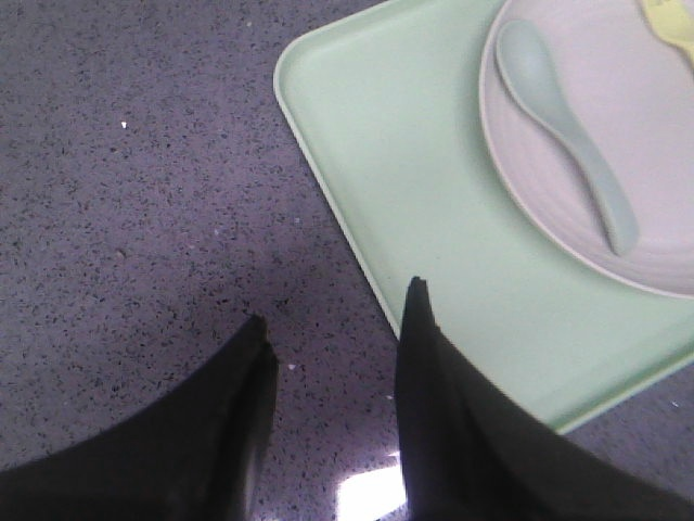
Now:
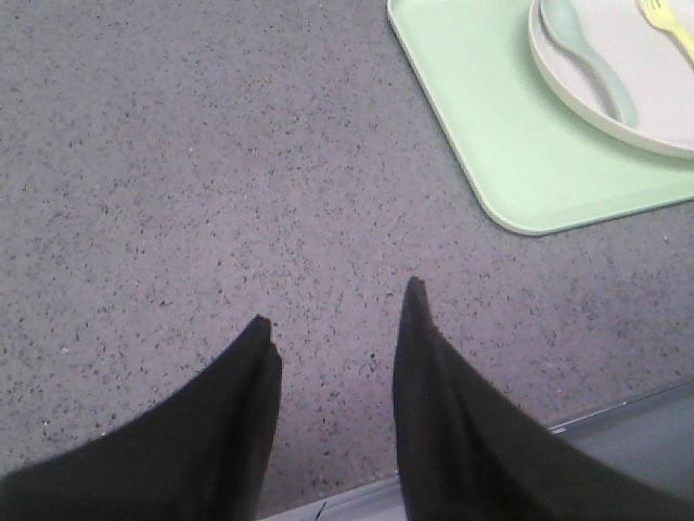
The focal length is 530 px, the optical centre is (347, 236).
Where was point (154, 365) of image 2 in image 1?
out of view
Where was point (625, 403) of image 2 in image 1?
out of view
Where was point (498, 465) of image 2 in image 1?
on the gripper
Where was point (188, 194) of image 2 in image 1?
hidden
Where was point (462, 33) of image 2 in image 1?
[386, 116]
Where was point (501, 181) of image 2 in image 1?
hidden
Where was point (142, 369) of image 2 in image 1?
out of view
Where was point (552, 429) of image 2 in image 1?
out of view
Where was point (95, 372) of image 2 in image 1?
out of view
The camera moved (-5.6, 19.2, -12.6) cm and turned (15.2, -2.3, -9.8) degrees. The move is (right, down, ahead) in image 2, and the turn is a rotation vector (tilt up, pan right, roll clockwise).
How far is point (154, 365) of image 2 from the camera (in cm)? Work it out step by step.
Same point in image 1: out of view, so can't triangulate
Estimated depth ≈ 29.7 cm
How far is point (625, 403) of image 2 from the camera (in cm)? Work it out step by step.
Same point in image 1: out of view, so can't triangulate
Estimated depth ≈ 30.5 cm
